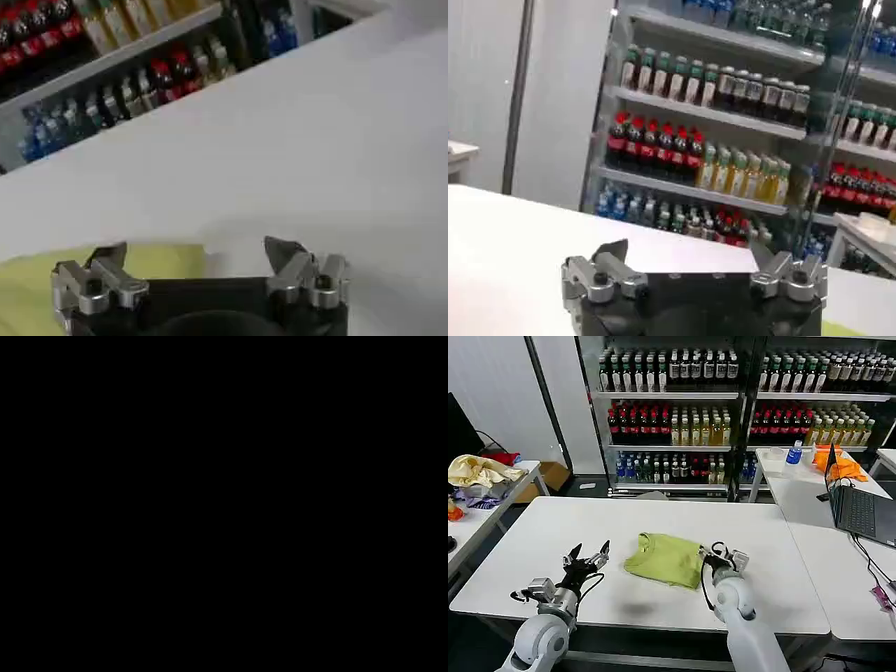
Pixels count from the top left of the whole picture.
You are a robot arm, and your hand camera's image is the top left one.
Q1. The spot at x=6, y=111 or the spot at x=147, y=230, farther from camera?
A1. The spot at x=6, y=111

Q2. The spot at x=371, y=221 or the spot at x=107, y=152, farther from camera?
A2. The spot at x=107, y=152

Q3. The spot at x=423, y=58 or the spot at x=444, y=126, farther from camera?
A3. The spot at x=423, y=58

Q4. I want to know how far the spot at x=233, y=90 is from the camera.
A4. Around 48.8 centimeters

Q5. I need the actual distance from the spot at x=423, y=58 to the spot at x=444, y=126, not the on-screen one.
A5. Around 12.6 centimeters

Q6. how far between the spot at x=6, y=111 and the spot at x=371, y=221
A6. Around 125.6 centimeters

